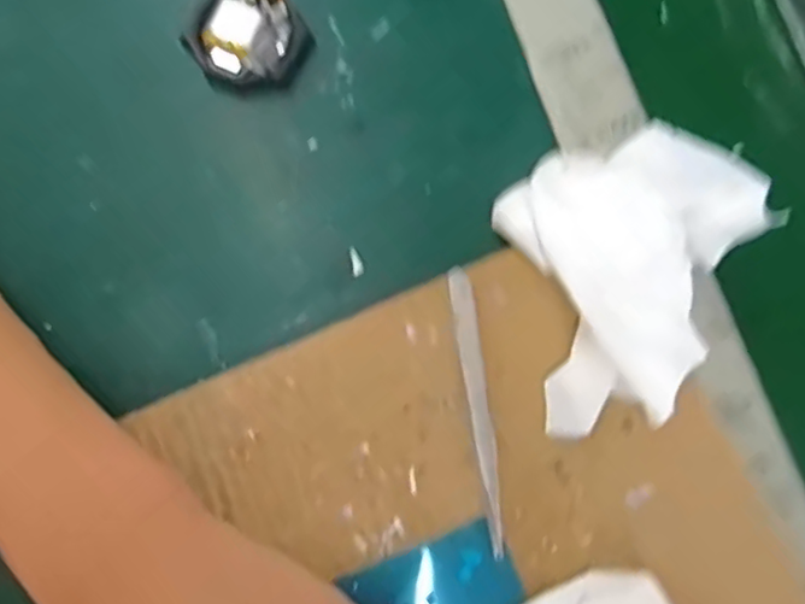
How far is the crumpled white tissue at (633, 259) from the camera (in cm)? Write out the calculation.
Opposite edges: (657, 120), (657, 426)
Real span across the line of sight: about 11.8 cm
Apparent span = 426 - 120 = 306 px
Focal length: about 750 px
Distance = focal length * real span / apparent span = 750 * 11.8 / 306 = 28.9 cm
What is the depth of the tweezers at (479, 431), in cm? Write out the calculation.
Opposite edges: (457, 268), (501, 557)
Real span across the line of sight: about 11.4 cm
Apparent span = sqrt((501 - 457)^2 + (557 - 268)^2) = 292 px
Distance = focal length * real span / apparent span = 750 * 11.4 / 292 = 29.3 cm
